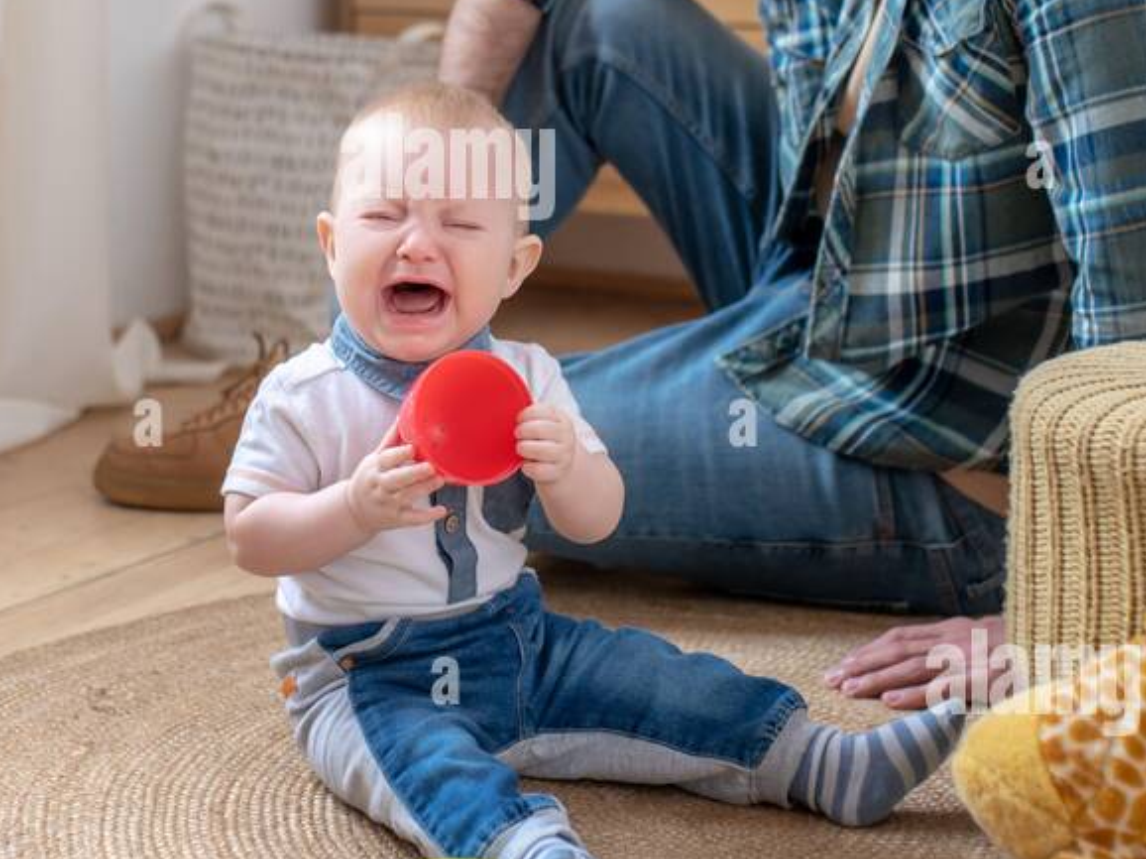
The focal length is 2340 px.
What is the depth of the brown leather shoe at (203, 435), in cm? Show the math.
Edges: (92, 471), (283, 357)
Actual span across the view ≈ 20.8 cm
Apparent span = √((283 - 92)² + (471 - 357)²) = 222 px
Distance = focal length × actual span / apparent span = 2340 × 20.8 / 222 = 219.2 cm
